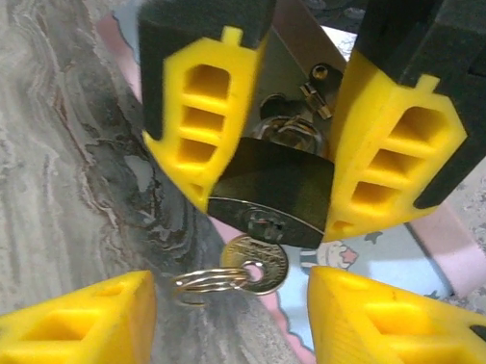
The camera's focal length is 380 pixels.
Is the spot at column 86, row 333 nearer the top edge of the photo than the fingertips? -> No.
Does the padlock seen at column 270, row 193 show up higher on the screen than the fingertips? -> Yes.
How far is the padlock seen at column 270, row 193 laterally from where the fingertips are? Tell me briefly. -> Around 0.4 inches right.
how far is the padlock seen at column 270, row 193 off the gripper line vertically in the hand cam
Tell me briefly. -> Target offset 0.8 inches up.
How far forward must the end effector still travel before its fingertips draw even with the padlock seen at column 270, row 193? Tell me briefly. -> About 0.5 inches.
